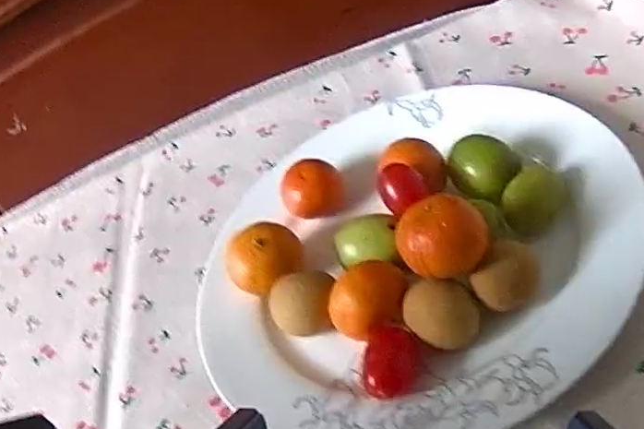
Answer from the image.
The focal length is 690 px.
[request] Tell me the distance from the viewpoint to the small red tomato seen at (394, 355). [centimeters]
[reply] Roughly 24.9cm from the viewpoint.
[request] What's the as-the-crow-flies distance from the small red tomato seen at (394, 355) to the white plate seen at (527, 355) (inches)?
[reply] Best guess: 1.9in.
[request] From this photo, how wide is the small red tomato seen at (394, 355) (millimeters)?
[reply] Around 21mm, I'd say.
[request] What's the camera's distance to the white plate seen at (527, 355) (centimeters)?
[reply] 24.3cm, roughly.
